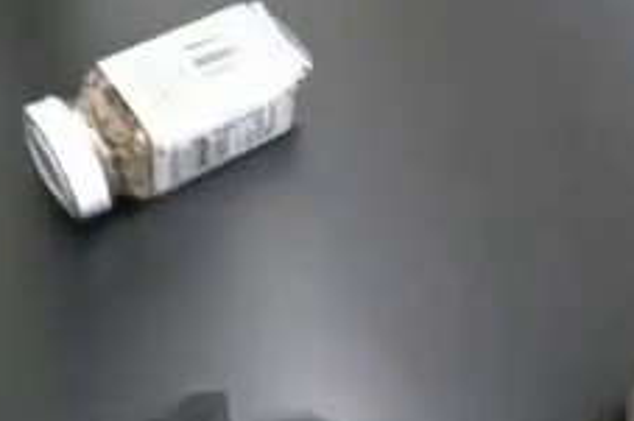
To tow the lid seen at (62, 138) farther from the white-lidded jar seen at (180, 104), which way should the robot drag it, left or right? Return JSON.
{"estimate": "left"}
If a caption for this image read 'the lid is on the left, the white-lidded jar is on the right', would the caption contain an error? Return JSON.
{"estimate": "no"}
